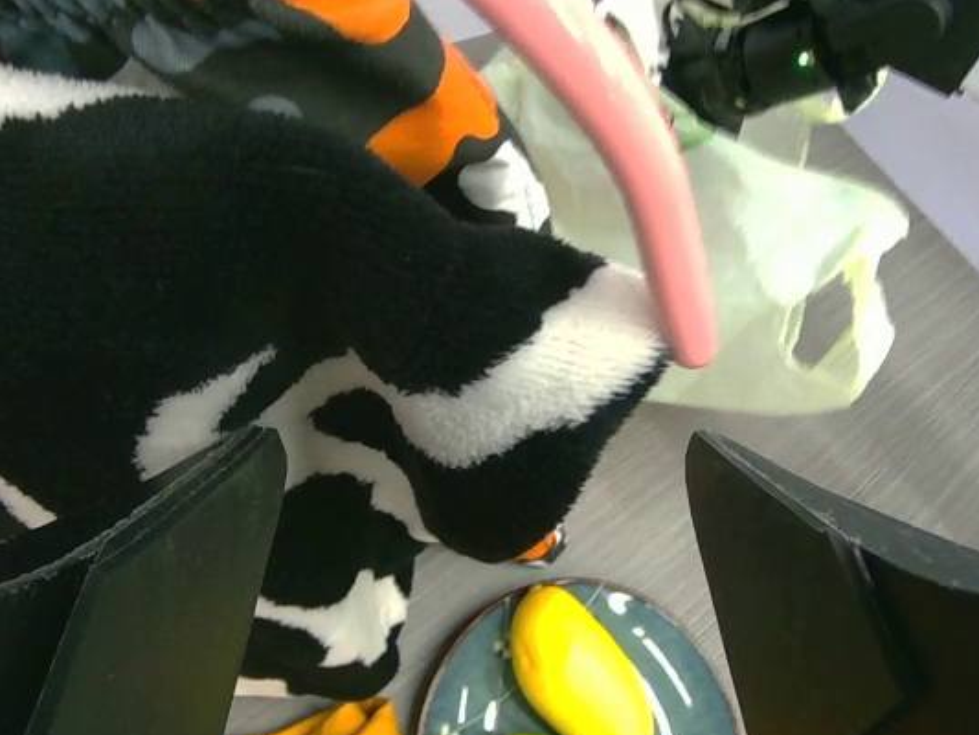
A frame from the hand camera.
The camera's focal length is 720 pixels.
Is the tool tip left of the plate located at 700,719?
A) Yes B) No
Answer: A) Yes
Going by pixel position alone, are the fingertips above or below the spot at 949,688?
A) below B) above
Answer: B) above
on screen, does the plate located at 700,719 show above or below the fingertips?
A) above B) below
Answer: B) below
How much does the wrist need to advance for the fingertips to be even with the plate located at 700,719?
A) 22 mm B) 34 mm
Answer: B) 34 mm
